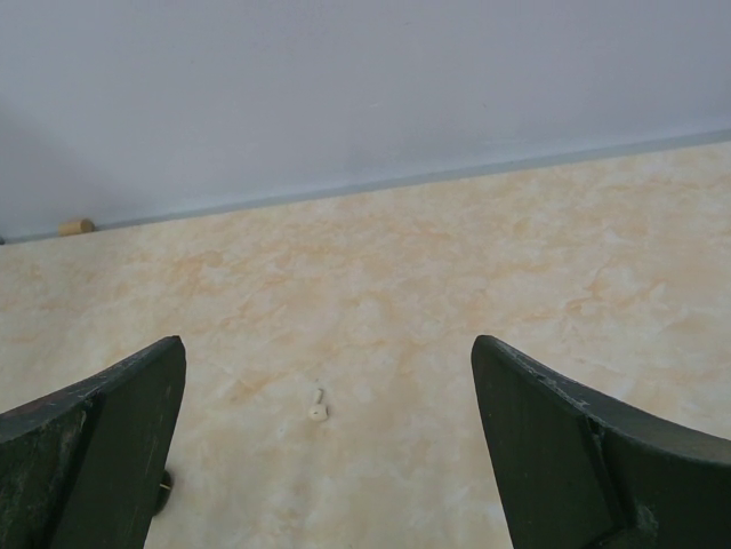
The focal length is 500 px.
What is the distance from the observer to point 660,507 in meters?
0.065

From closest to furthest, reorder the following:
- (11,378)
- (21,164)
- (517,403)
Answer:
(517,403) → (11,378) → (21,164)

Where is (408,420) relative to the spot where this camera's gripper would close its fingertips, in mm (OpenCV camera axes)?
(46, 100, 266)

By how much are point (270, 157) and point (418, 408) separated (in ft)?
1.216

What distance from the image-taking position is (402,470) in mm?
391

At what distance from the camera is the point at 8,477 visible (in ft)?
0.213

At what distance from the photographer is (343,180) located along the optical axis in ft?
2.080

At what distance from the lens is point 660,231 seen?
17.78 inches

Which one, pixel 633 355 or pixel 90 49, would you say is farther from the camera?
pixel 90 49

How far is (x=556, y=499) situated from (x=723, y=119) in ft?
1.838

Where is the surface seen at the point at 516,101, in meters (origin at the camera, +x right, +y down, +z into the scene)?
(0.156, -0.180, 0.520)

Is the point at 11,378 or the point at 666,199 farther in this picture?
the point at 11,378

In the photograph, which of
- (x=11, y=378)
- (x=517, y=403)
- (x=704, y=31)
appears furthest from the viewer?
(x=11, y=378)

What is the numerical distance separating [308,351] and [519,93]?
0.339m

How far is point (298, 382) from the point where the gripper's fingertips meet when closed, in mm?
333

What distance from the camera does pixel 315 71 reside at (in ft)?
1.699

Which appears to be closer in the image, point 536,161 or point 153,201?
point 536,161

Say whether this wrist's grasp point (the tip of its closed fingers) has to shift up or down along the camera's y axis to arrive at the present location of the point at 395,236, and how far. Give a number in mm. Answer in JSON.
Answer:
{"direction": "up", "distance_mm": 63}

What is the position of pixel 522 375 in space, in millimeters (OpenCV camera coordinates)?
(35, 23, 112)

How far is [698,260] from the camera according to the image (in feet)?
1.397

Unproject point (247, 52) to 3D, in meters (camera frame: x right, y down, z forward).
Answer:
(-0.124, -0.231, 0.508)

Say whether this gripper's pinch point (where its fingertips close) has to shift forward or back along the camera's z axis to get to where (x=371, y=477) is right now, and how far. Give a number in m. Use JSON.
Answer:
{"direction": "forward", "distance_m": 0.246}

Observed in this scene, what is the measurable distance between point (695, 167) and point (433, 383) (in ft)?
1.070

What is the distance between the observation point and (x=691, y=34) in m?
0.448

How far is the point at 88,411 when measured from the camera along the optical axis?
0.286 ft

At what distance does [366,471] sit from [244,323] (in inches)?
8.49

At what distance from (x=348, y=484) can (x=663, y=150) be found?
1.483ft
